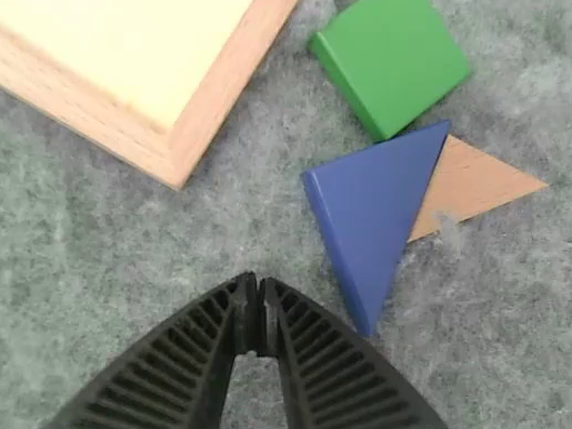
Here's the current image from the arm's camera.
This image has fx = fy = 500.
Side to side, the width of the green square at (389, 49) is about 36 mm.
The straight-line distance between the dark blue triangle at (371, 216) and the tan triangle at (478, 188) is 34 mm.
